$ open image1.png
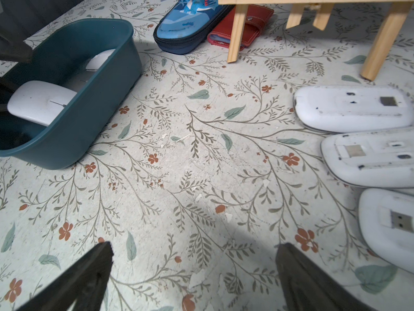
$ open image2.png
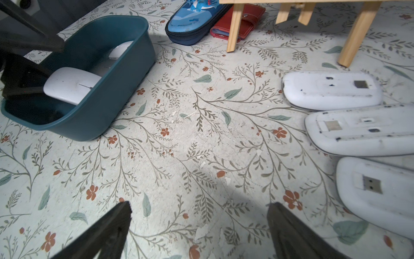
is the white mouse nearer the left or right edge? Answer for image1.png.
left
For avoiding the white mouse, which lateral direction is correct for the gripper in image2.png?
right
